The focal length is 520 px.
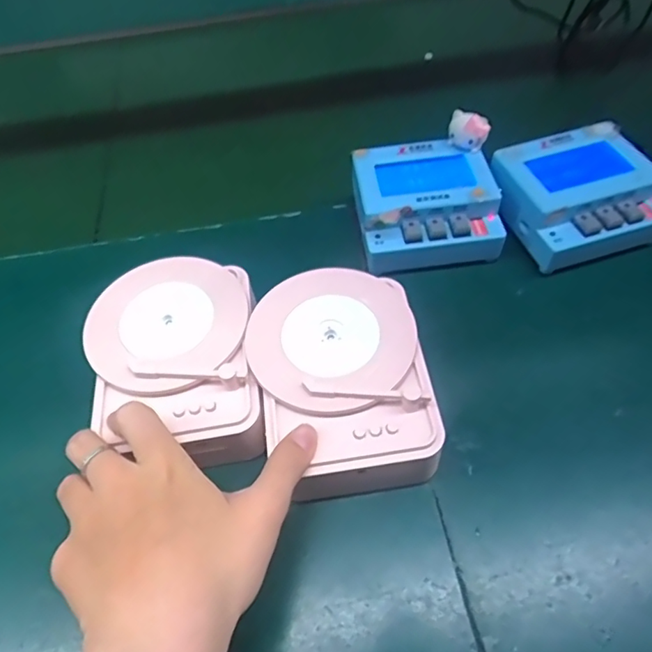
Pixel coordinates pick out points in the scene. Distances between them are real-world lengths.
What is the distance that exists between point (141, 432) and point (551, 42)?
1.839ft

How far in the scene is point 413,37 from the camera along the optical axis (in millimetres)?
902

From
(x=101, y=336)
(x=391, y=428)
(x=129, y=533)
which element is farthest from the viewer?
(x=101, y=336)

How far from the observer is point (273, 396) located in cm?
29.5

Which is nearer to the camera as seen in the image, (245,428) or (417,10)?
(245,428)

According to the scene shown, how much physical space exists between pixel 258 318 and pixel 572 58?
46.7cm

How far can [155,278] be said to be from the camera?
34.3cm

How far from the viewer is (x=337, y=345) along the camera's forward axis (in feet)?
1.03

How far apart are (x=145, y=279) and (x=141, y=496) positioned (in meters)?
0.15

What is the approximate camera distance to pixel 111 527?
230 millimetres

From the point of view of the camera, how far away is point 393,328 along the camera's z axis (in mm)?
314

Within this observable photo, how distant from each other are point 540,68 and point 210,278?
49.4 cm

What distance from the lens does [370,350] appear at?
0.999ft

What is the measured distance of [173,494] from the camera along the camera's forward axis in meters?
0.24

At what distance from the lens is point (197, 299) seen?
0.34 meters

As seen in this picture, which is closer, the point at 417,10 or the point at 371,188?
the point at 371,188

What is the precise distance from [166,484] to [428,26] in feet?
2.79

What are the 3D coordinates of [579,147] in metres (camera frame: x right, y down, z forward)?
(0.196, -0.138, 0.402)

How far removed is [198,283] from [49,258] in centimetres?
18.2

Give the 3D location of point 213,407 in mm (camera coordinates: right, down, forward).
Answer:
(-65, 47, 298)

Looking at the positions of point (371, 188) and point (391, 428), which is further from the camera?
point (371, 188)

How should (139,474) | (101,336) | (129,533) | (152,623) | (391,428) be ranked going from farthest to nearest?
(101,336) → (391,428) → (139,474) → (129,533) → (152,623)

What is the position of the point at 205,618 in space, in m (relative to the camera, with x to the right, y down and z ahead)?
(-0.046, 0.111, 0.197)
